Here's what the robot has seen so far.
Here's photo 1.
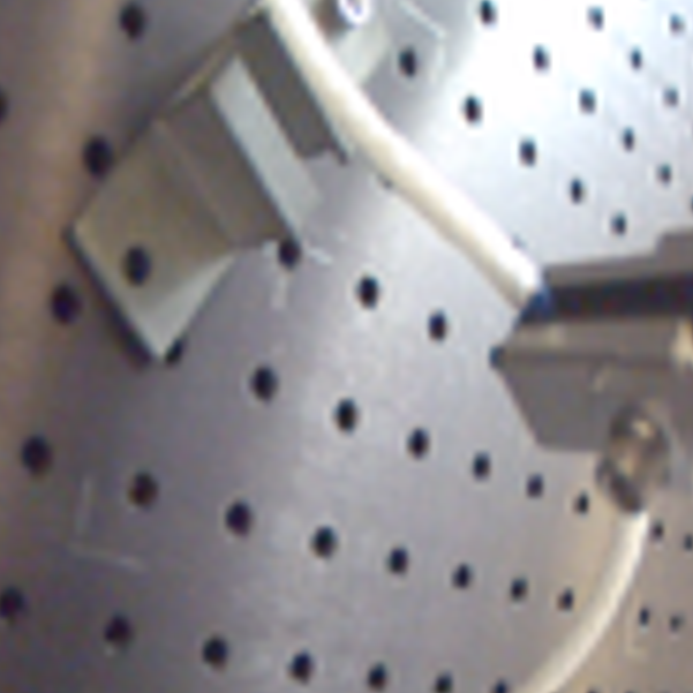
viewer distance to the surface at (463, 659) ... 8.9 inches
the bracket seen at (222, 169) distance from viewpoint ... 6.3 inches
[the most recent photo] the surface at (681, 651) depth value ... 11.7 inches
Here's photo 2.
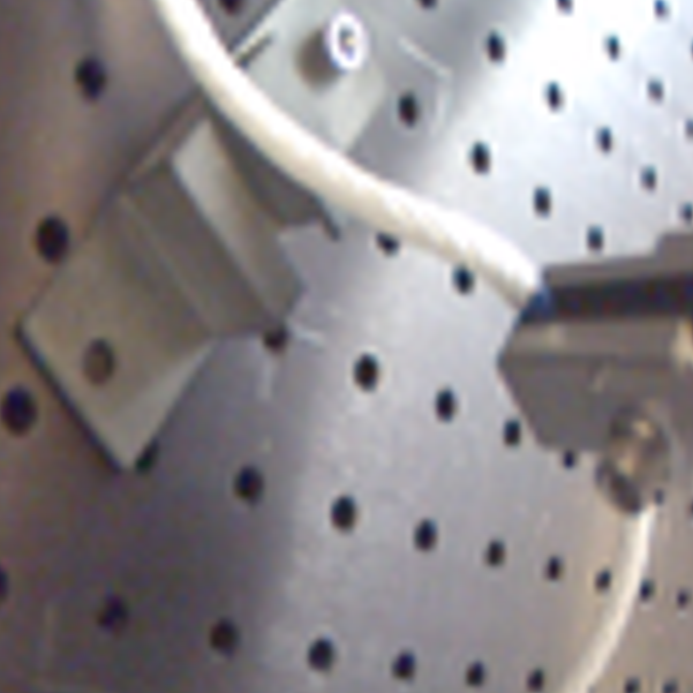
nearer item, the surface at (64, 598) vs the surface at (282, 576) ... the surface at (64, 598)
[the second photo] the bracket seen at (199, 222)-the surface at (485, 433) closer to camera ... the bracket seen at (199, 222)
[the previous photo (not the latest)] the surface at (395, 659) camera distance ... 8.3 inches
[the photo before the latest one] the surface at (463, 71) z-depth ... 8.7 inches
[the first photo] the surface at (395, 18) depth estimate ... 8.2 inches
